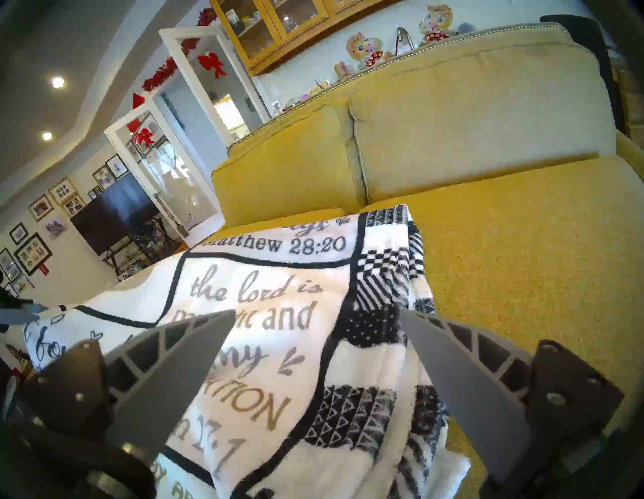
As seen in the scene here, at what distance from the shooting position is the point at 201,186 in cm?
341.7

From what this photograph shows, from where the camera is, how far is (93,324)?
31.6cm

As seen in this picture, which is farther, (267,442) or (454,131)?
(454,131)

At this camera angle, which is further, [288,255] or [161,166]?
[161,166]

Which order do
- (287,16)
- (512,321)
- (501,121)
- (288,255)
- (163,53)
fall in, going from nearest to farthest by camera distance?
(512,321) → (288,255) → (501,121) → (287,16) → (163,53)

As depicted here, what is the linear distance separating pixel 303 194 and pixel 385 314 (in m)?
0.58

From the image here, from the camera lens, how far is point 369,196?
2.252 feet

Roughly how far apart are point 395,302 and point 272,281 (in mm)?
174

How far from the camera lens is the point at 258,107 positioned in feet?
7.71

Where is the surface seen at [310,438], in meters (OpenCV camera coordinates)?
(-0.005, 0.130, 0.152)

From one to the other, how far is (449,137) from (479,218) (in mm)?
267

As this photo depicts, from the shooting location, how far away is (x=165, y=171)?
130.36 inches

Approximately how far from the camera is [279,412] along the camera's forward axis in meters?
0.19

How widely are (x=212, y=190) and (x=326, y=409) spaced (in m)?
3.82

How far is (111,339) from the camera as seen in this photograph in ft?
1.00

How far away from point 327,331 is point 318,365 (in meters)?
0.03

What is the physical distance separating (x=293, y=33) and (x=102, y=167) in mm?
4258

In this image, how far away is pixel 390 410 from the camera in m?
0.14

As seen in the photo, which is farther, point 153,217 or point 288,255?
point 153,217

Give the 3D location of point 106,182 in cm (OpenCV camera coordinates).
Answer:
(-378.0, -116.1, 383.1)

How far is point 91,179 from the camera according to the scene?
147.93 inches

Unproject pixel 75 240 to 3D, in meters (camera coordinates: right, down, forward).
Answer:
(-4.167, -0.109, 3.508)

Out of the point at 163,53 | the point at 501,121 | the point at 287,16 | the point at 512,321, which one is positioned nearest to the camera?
the point at 512,321
